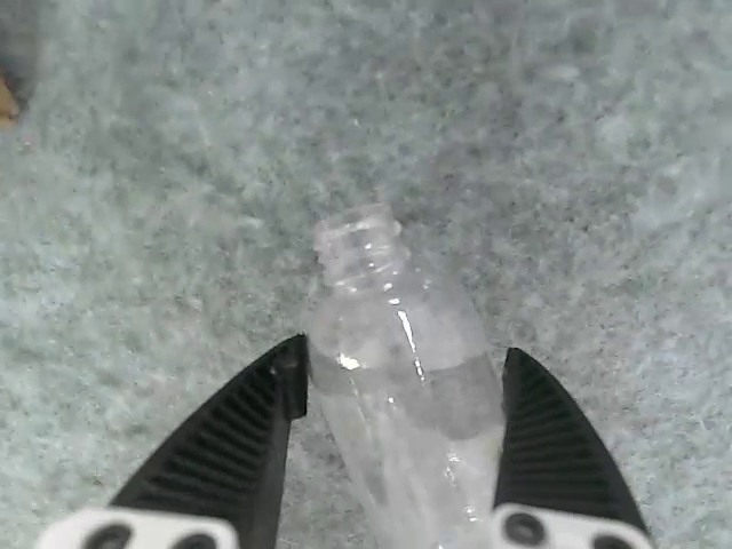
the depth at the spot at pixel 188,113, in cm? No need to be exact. 13 cm or so.
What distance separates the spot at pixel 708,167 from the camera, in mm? The depth is 132 mm.
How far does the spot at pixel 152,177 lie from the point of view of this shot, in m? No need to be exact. It's roughly 0.14 m from the lens.
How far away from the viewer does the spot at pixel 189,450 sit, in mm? That's 91 mm.
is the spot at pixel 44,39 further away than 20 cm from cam no
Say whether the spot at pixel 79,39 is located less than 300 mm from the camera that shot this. yes
